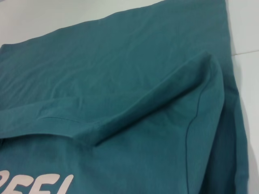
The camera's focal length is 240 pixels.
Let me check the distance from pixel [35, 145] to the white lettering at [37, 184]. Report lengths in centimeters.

about 7 cm

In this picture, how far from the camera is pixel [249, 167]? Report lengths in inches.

about 9 in

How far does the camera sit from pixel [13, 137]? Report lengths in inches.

about 15 in

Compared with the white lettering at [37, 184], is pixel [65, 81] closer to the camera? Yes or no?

no

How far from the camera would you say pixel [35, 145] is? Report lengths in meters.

about 0.35 m

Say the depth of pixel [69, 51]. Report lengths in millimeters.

about 505 mm

